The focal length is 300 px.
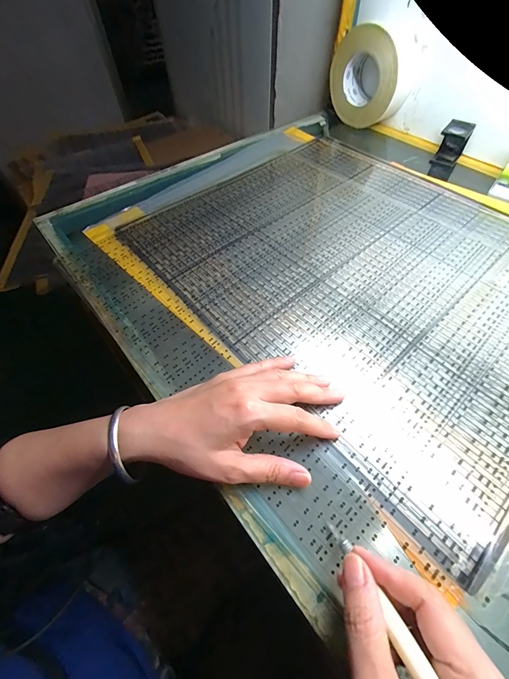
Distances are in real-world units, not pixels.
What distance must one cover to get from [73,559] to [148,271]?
1.276 feet

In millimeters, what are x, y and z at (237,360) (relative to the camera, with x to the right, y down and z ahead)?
(-16, 21, 292)

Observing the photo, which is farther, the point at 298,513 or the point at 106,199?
the point at 106,199

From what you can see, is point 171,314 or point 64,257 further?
point 64,257

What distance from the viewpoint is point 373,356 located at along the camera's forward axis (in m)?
0.287

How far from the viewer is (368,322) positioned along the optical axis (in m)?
0.311

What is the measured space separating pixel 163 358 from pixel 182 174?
14.58 inches

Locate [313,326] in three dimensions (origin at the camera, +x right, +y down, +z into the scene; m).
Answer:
(0.061, -0.013, 0.309)

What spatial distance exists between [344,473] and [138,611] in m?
0.294

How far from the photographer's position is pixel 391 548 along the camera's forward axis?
203mm

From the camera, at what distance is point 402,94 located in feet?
1.812

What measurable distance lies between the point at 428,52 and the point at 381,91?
83 millimetres

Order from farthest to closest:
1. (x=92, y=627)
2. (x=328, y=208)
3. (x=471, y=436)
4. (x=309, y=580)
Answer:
(x=328, y=208) > (x=92, y=627) > (x=471, y=436) > (x=309, y=580)

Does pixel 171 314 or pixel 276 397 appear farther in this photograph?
pixel 171 314

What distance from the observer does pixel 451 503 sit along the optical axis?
0.215m

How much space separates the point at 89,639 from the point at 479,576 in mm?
363

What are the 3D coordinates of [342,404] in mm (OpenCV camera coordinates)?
(77, 57, 261)

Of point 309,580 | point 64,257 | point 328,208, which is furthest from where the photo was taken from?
point 328,208

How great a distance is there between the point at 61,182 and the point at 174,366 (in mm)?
912

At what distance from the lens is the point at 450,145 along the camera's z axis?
0.520 m

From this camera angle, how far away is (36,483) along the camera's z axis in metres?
0.221

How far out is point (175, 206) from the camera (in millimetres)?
438

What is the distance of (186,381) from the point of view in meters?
0.280
